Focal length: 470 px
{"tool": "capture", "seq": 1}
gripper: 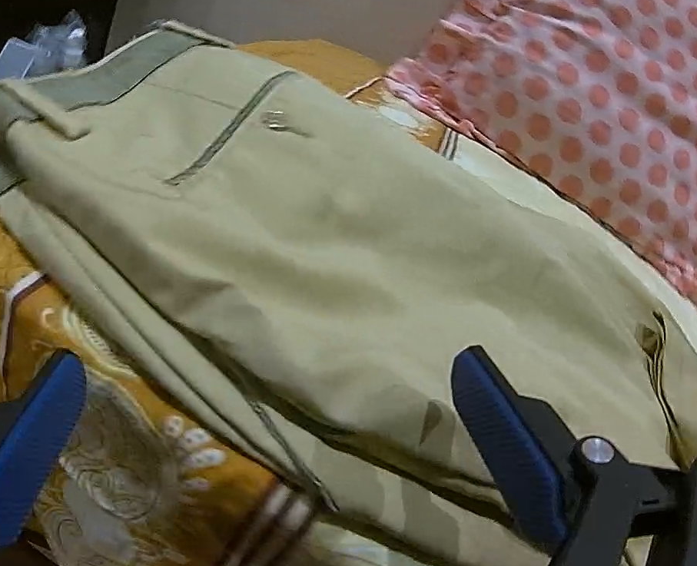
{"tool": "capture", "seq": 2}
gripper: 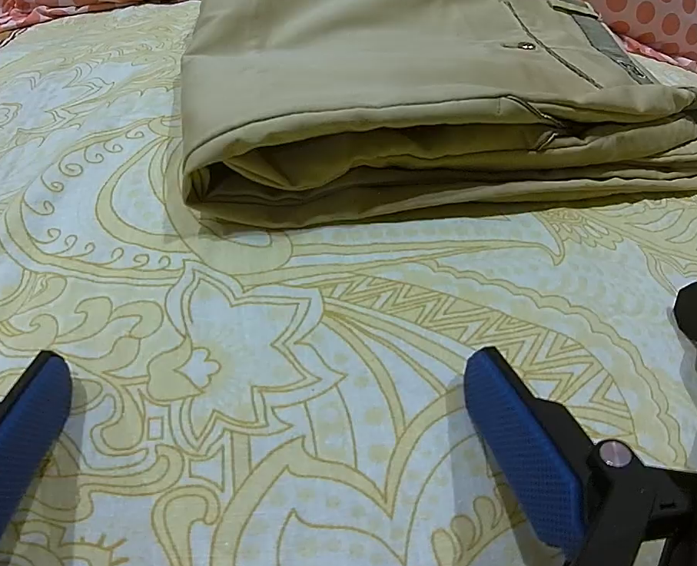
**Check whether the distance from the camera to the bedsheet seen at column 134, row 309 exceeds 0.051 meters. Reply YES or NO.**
YES

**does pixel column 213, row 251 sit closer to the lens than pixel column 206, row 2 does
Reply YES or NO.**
YES

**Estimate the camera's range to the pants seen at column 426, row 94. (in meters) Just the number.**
0.148

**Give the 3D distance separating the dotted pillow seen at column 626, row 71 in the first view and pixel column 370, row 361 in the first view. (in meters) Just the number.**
0.497

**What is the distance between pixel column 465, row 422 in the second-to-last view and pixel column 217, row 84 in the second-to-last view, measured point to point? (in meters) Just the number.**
0.193

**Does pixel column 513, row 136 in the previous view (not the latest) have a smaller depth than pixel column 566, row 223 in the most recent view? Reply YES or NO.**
NO

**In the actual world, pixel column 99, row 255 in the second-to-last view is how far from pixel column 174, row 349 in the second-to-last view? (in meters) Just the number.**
0.039

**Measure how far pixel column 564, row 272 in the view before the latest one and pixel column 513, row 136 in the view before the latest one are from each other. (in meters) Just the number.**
0.310

